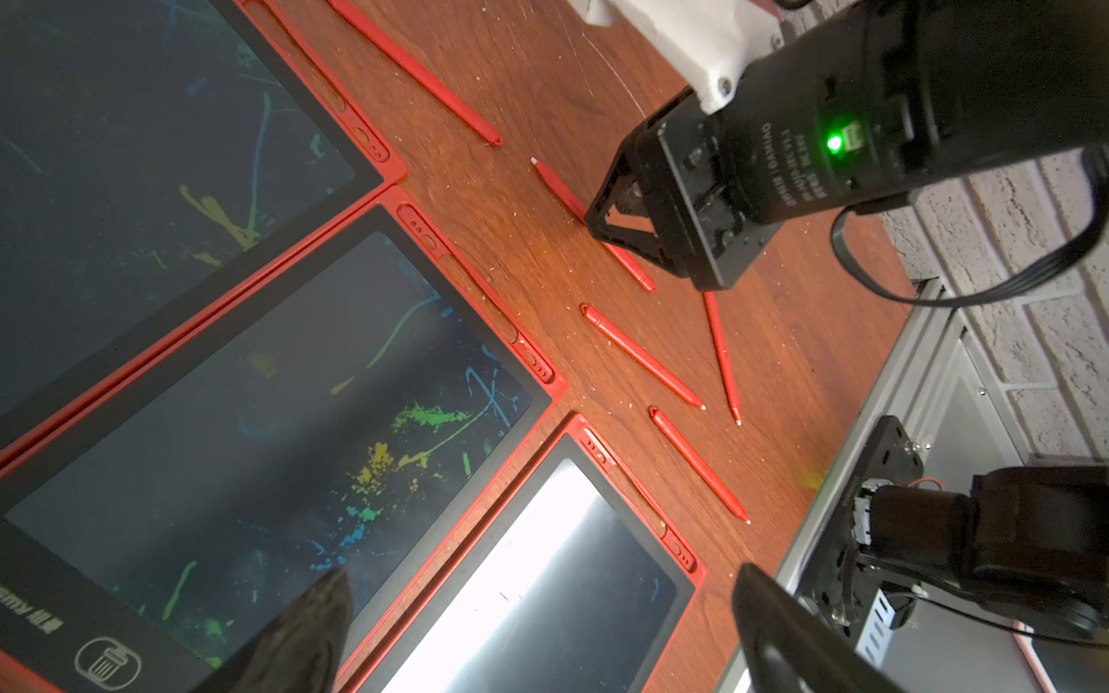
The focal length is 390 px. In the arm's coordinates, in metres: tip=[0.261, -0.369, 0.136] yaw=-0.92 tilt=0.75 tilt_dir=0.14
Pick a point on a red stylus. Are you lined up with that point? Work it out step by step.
Red stylus: at (660, 420)
Going straight down, the gripper lands at: (453, 498)
Error right in the picture ~ 0.135 m
Error up in the picture ~ 0.038 m
Picture right, in the arm's axes = (cos(yaw), sin(yaw)) = (cos(-0.92), sin(-0.92)) = (0.606, -0.796)
Picture up, in the arm's axes = (-sin(yaw), cos(yaw)) = (0.796, 0.606)
Move = error right * picture right + error up * picture up = 0.135 * (0.606, -0.796) + 0.038 * (0.796, 0.606) = (0.112, -0.084) m
New position = tip + move = (0.261, -0.369) + (0.112, -0.084) = (0.373, -0.453) m
Distance to move = sqrt(0.112**2 + (-0.084)**2) = 0.140 m
Lined up (within 0.02 m)? 0.140 >= 0.02, so no
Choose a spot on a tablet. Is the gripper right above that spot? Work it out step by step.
Tablet: at (306, 443)
Going straight down, the gripper lands at: (453, 498)
Error right in the picture ~ -0.067 m
Error up in the picture ~ 0.027 m
Picture right, in the arm's axes = (cos(yaw), sin(yaw)) = (cos(-0.92), sin(-0.92)) = (0.606, -0.796)
Picture up, in the arm's axes = (-sin(yaw), cos(yaw)) = (0.796, 0.606)
Move = error right * picture right + error up * picture up = -0.067 * (0.606, -0.796) + 0.027 * (0.796, 0.606) = (-0.019, 0.070) m
New position = tip + move = (0.261, -0.369) + (-0.019, 0.070) = (0.242, -0.299) m
Distance to move = sqrt((-0.019)**2 + 0.070**2) = 0.073 m
Lined up (within 0.02 m)? 0.073 >= 0.02, so no
